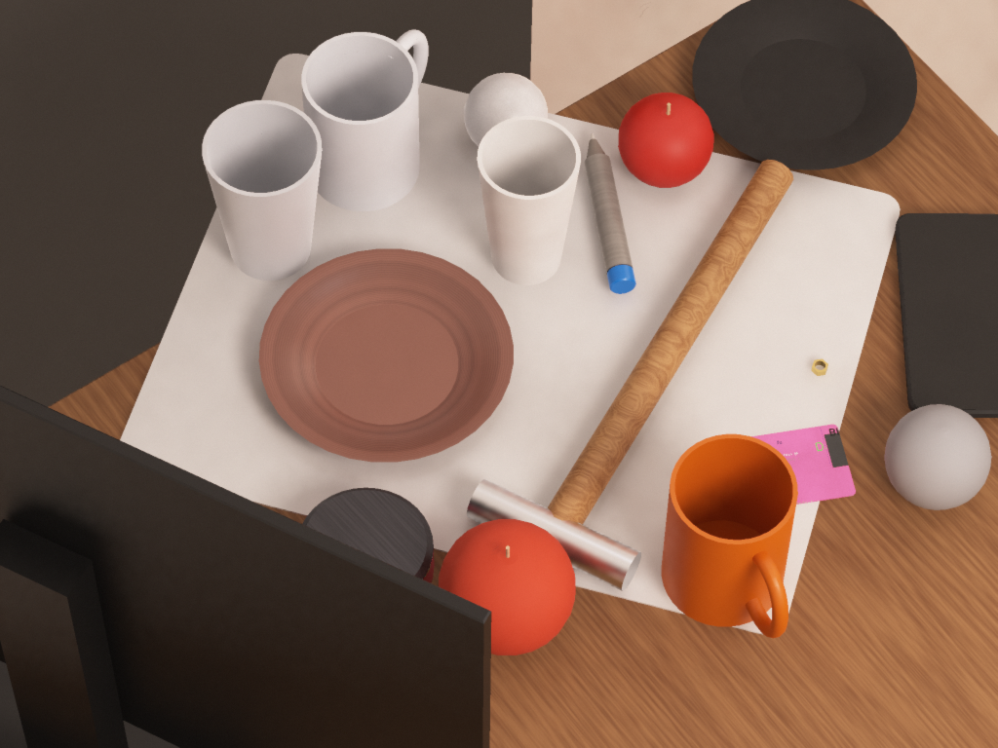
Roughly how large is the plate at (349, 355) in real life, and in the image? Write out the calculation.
Actual size ~ 16.4 cm
Endpoints: (259, 355), (513, 355)
Size in pixels = 513 - 259 = 254 px
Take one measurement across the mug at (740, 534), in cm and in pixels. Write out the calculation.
Actual size ~ 7.5 cm
Endpoints: (666, 529), (789, 538)
Size in pixels = sqrt((789 - 666)**2 + (538 - 529)**2) = 123 px
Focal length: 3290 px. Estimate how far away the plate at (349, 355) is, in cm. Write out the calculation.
Distance = focal length * actual size / size in pixels = 3290 * 16.4 / 254 = 212.4 cm
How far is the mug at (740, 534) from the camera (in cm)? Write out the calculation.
Distance = focal length * actual size / size in pixels = 3290 * 7.5 / 123 = 200.6 cm
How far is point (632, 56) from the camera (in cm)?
324.1
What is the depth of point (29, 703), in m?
1.884
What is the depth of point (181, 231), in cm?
275.4
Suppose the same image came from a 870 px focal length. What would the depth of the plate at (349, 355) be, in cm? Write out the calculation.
Distance = focal length * actual size / size in pixels = 870 * 16.4 / 254 = 56.2 cm
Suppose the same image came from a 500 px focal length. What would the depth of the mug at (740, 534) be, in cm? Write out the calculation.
Distance = focal length * actual size / size in pixels = 500 * 7.5 / 123 = 30.5 cm
